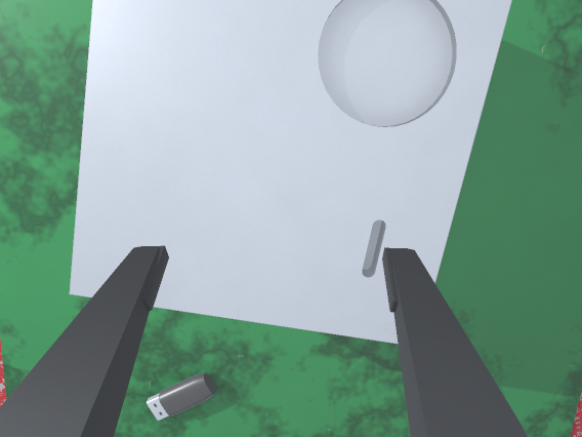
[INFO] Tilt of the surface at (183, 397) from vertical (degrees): 88 deg
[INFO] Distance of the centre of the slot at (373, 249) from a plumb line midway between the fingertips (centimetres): 3.8 centimetres
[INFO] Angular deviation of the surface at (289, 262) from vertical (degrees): 90 deg
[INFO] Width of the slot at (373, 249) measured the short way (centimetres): 0.5 centimetres
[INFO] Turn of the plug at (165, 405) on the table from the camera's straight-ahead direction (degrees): 62 deg
